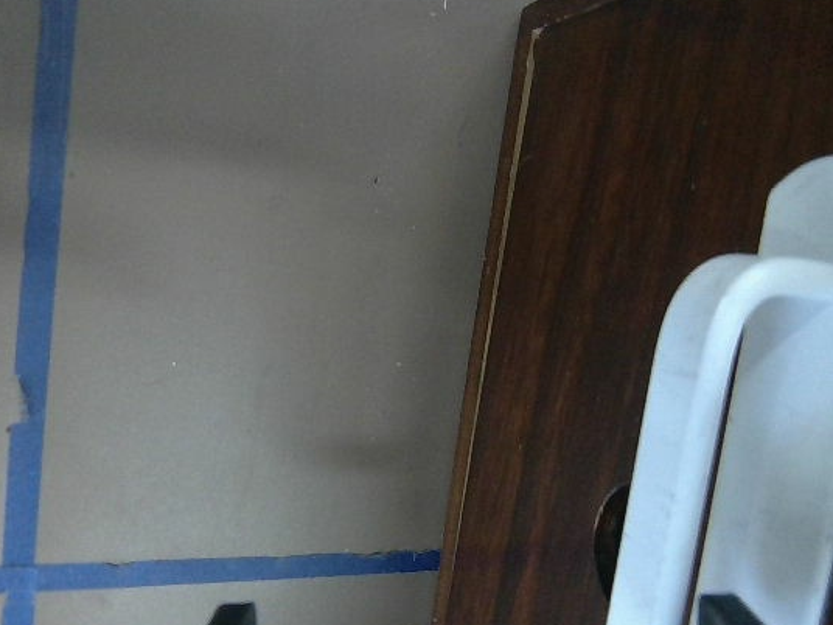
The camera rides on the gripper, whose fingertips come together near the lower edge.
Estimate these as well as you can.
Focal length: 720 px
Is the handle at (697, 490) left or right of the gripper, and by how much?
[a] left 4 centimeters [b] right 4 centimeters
[b]
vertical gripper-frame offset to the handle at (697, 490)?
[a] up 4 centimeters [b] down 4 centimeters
[a]
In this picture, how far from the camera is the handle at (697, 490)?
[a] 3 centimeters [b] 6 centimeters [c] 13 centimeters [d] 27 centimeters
[c]
